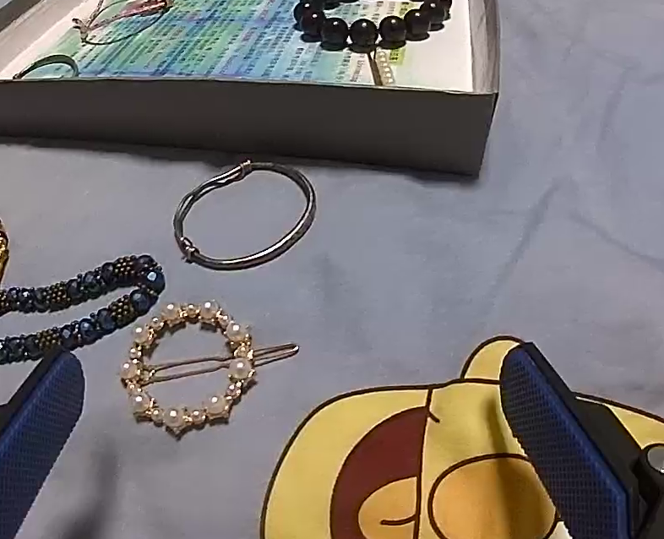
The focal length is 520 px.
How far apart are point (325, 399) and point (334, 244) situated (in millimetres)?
50

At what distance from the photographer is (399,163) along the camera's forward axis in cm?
18.3

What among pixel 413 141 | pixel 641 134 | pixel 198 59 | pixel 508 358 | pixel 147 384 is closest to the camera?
pixel 508 358

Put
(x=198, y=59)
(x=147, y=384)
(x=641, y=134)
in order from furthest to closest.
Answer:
(x=198, y=59) > (x=641, y=134) > (x=147, y=384)

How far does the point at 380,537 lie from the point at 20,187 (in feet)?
0.63

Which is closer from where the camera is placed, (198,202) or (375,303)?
(375,303)

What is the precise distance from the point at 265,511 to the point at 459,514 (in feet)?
0.16

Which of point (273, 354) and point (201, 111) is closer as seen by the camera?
point (273, 354)

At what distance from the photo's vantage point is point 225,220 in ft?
0.57

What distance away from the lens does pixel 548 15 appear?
26.3 centimetres

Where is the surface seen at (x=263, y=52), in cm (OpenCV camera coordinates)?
(-3.4, -11.0, 24.7)

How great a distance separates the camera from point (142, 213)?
0.18 m

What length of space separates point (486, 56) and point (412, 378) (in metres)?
0.14

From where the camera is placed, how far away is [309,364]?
0.14 metres

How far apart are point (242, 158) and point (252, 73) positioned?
0.223ft

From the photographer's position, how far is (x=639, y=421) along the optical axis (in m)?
0.12

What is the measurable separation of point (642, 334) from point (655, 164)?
89mm

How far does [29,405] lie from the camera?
0.274 ft

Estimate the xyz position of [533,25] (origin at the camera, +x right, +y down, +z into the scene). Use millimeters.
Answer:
(117, -133, 254)

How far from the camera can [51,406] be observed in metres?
0.09

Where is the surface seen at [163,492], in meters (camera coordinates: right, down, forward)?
(-0.043, 0.061, 0.125)

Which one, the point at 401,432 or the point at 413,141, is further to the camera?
the point at 413,141

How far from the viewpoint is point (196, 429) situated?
134 mm
